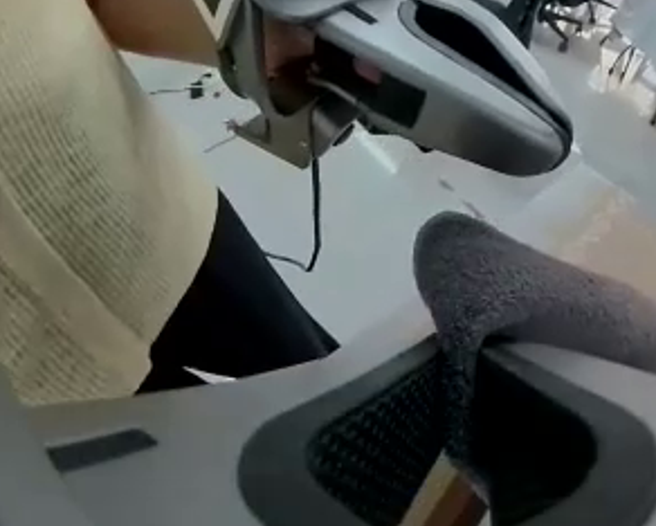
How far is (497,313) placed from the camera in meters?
0.09

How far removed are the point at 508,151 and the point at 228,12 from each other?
0.12 meters

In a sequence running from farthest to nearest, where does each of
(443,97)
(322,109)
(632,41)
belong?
(632,41) → (322,109) → (443,97)

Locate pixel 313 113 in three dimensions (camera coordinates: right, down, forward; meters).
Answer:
(-0.010, -0.072, 0.163)

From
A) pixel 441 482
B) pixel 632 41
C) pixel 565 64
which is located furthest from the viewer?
pixel 565 64

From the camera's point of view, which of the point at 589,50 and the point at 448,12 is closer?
the point at 448,12

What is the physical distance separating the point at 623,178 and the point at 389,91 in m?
1.53

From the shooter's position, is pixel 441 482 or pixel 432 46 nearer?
pixel 432 46

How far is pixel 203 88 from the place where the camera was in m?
1.93

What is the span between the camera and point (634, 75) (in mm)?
1276

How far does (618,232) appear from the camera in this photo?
22.7 cm

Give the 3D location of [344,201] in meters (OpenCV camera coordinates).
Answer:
(0.057, -0.229, 1.298)

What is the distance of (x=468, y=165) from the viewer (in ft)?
4.06

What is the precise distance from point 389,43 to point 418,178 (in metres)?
1.23

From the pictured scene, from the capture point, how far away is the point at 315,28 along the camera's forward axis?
10.7cm

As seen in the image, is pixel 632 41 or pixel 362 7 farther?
pixel 632 41

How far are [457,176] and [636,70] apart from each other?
1.61 meters

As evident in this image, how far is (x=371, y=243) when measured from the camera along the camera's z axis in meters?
1.19

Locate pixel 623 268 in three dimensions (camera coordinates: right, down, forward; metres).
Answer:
(0.236, 0.019, 0.213)

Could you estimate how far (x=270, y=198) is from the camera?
1393 mm

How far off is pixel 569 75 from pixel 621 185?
0.90 meters

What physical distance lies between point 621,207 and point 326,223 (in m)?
1.07

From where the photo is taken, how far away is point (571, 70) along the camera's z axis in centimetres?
141.8
